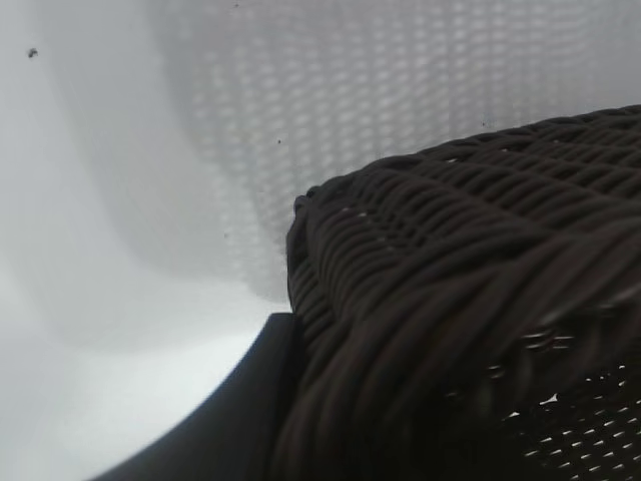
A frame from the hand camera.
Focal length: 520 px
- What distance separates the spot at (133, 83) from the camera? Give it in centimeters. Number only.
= 19.3
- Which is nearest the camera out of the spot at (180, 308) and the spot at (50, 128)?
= spot at (50, 128)
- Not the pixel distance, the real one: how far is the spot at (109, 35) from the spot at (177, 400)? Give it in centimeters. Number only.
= 16.6
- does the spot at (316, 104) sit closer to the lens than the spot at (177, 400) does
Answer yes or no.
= yes
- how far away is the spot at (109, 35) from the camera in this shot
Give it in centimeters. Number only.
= 18.4
